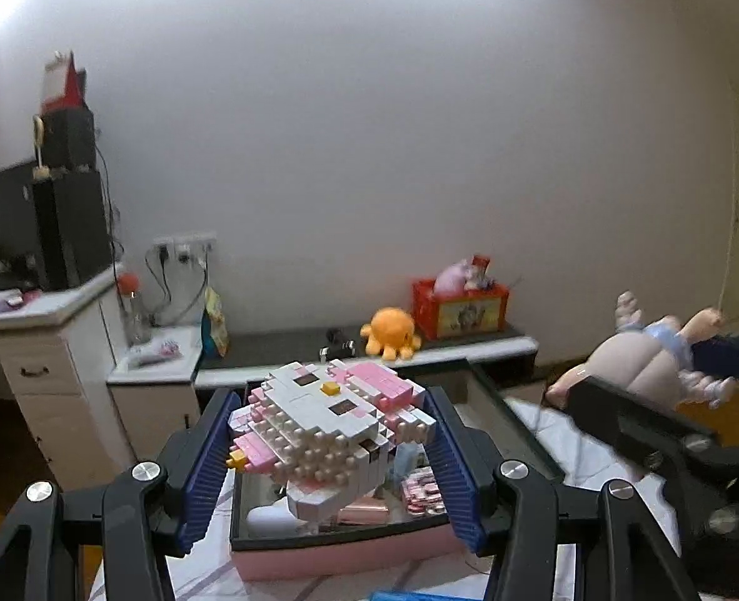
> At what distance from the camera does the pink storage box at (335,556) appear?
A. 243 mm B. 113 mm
A. 243 mm
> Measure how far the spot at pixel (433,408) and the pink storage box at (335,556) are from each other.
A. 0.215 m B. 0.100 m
A. 0.215 m
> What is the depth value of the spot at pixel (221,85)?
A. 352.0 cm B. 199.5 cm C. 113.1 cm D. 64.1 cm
C. 113.1 cm
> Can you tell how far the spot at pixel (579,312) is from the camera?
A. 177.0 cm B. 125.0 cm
A. 177.0 cm
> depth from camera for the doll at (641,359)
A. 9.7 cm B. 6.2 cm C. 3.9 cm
A. 9.7 cm
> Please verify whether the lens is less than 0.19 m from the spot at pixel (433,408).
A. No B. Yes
B. Yes
